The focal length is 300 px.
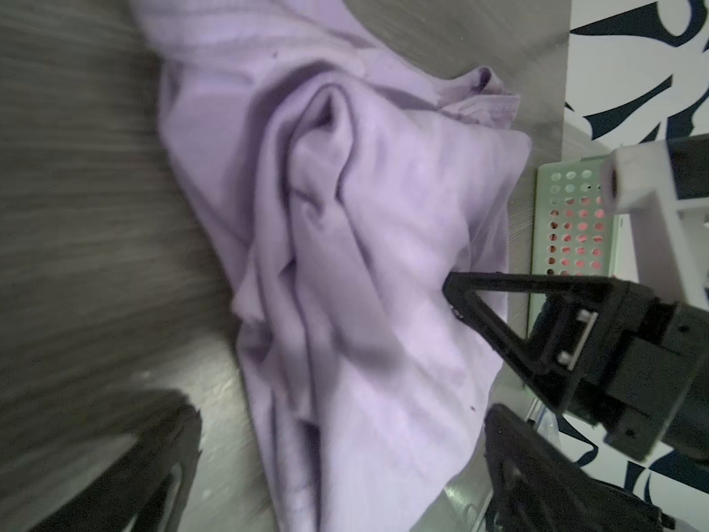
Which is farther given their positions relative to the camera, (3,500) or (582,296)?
(582,296)

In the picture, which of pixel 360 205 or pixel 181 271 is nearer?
pixel 181 271

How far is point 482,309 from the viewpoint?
0.574 feet

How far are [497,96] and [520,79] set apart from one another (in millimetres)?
137

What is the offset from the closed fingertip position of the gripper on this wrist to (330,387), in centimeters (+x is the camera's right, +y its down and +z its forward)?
(-0.2, -0.8, 0.9)

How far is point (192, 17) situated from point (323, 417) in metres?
0.12

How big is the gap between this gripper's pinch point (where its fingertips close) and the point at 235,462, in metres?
0.04

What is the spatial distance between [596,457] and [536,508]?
0.69 metres

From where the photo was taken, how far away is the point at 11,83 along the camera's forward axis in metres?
0.06

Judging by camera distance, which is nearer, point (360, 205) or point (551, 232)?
point (360, 205)

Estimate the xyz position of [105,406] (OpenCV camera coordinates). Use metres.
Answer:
(-0.067, 0.035, 0.077)

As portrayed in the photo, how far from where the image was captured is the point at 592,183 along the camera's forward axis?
0.36 meters

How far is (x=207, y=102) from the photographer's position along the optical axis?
78mm

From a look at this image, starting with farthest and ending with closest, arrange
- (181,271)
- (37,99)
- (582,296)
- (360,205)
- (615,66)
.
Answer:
(615,66) > (582,296) > (360,205) > (181,271) > (37,99)

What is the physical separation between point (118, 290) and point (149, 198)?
0.03 metres

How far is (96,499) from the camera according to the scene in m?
0.06

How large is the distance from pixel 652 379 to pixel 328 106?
0.16 m

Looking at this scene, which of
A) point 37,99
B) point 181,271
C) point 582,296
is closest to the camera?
point 37,99

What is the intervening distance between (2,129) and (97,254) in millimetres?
30

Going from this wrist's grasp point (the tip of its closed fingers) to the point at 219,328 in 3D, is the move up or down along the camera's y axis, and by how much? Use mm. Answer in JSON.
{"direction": "up", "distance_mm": 28}

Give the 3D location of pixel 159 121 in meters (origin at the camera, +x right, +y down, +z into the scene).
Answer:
(-0.054, -0.037, 0.077)

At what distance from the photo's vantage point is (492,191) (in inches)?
7.27

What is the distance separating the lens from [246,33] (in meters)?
0.08

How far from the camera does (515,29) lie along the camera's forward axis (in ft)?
0.97

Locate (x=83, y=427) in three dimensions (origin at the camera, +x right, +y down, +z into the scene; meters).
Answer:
(-0.070, 0.039, 0.074)

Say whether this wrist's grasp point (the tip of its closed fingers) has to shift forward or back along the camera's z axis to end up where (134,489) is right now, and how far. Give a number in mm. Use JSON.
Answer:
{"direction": "back", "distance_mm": 30}

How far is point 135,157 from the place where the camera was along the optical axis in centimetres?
7.5
